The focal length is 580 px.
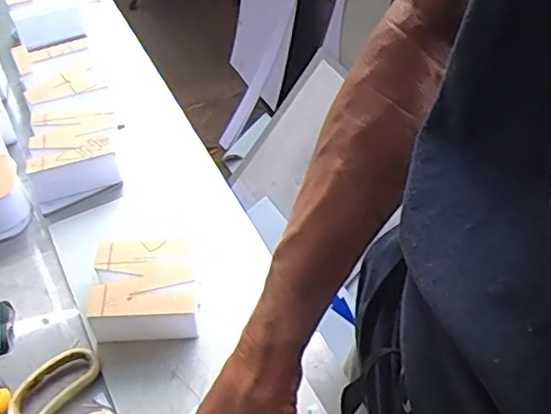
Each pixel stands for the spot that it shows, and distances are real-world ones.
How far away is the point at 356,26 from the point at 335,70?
112 mm

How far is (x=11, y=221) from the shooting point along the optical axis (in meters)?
0.54

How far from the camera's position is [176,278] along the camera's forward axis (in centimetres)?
45.8

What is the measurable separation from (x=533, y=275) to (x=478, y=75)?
0.320 feet

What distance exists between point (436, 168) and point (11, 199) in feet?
1.35

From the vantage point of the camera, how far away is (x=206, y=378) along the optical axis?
45.2cm

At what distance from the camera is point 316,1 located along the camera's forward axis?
1.63m

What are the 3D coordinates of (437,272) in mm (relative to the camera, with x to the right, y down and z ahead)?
(72, 29, 261)

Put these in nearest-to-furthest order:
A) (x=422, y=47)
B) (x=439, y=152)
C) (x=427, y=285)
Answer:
(x=427, y=285), (x=439, y=152), (x=422, y=47)

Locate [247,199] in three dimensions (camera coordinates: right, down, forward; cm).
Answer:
(-7.5, -2.1, 152.5)

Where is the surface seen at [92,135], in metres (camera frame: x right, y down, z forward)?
(-0.179, -0.070, 0.562)

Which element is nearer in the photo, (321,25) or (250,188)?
(250,188)

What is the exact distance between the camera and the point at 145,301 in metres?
0.45

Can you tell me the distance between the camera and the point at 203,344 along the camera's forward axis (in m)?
0.47

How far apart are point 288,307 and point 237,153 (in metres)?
1.31

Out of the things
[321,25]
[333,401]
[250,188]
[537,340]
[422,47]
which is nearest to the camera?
[537,340]

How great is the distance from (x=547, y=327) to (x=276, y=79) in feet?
5.03

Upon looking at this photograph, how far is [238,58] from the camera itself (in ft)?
6.13

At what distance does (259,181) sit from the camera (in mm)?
1524

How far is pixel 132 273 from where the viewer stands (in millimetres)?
461

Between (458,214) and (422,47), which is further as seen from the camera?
(422,47)

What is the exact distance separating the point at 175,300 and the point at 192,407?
0.267 ft

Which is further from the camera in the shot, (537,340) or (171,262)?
(171,262)
